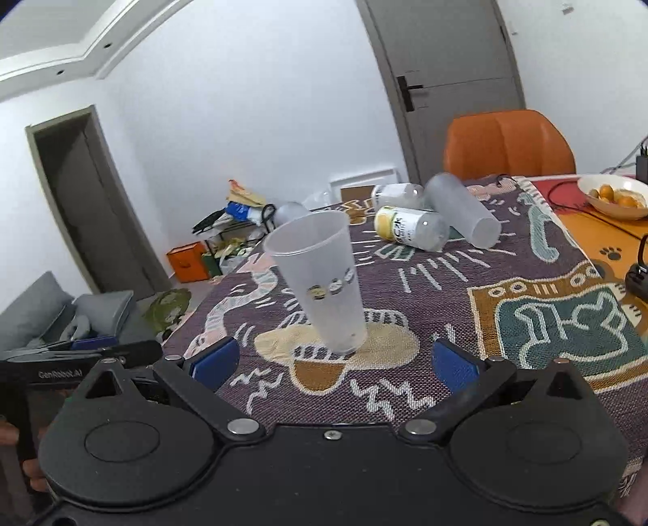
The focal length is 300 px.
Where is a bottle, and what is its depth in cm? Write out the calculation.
Location: (426, 231)
Endpoints: (408, 245), (414, 210)
Span in the image = √((414 - 408)² + (245 - 210)²) = 36 px
Physical span ≈ 5.8 cm
Depth = focal length × physical span / span in the image = 300 × 5.8 / 36 = 48.3 cm
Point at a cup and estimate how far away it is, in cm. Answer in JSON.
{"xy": [311, 251], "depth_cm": 25.9}
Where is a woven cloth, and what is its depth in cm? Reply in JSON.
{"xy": [529, 300], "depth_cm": 30.1}
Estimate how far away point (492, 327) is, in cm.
29.6
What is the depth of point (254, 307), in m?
0.485
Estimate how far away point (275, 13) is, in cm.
146.6
